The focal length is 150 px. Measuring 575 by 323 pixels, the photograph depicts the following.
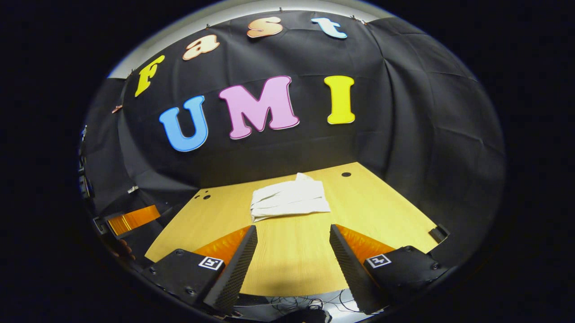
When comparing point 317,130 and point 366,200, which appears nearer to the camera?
point 366,200

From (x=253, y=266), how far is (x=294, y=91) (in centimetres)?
83.1

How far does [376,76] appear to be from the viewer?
58.0 centimetres

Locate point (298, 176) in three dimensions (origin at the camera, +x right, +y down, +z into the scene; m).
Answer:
(0.053, 0.071, 0.751)

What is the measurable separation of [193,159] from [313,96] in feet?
2.59

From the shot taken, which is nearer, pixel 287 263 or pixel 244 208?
pixel 287 263

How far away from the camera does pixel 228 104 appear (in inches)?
24.05

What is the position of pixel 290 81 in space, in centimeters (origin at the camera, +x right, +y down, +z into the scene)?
(1.2, -46.8, 59.8)

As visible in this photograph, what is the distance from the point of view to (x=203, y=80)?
52.2 centimetres

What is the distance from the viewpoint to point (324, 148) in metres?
0.79

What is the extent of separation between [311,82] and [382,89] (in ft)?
1.46

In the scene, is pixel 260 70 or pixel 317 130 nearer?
pixel 260 70

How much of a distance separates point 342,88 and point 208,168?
3.046 ft

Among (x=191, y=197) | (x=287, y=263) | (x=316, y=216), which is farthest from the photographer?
(x=191, y=197)

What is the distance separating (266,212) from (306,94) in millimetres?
651

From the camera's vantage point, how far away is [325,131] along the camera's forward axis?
2.423 feet

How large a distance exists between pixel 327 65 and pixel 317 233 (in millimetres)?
876

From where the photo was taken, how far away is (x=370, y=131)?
748 millimetres

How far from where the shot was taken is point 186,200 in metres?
0.89

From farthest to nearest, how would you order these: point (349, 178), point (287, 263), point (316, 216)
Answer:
point (349, 178) → point (316, 216) → point (287, 263)

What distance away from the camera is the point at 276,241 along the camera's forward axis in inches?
16.76

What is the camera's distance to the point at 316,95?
0.64m

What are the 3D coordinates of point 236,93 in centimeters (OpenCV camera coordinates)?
(-25.4, -40.0, 58.9)
